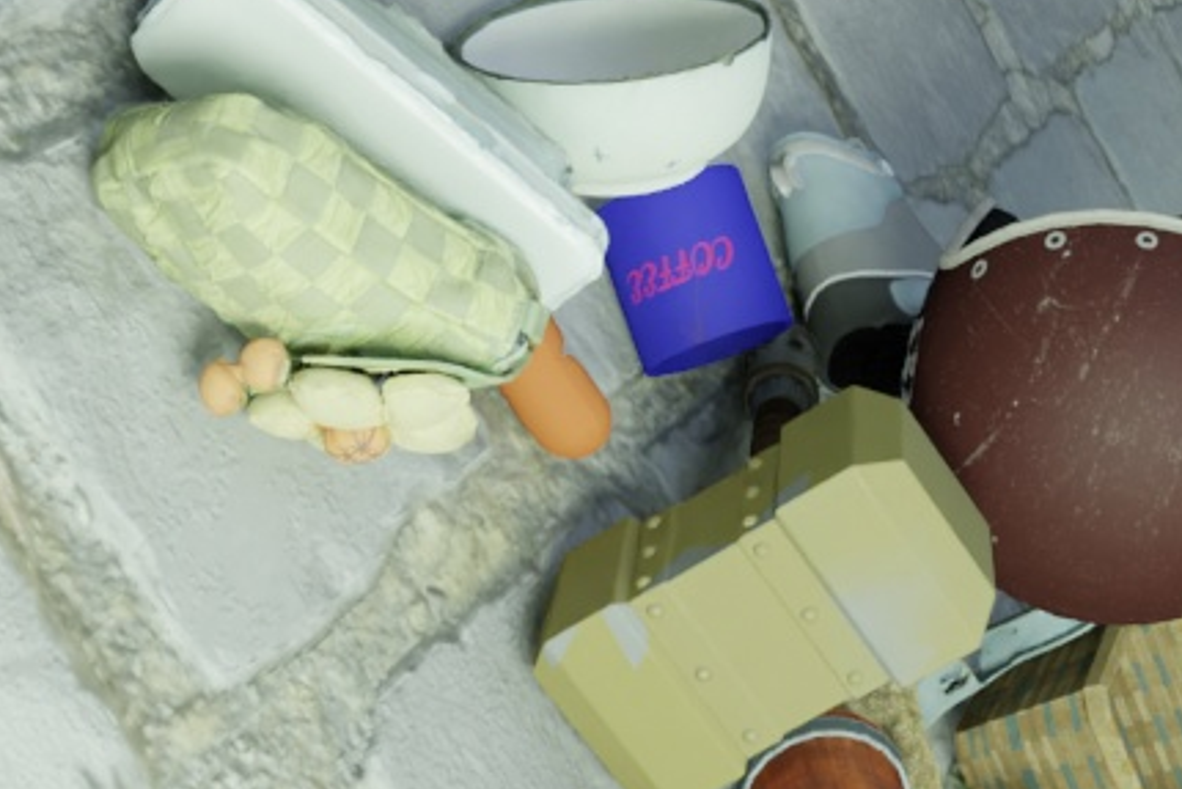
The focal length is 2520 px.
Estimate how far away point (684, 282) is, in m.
1.241
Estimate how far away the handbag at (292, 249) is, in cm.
100.7
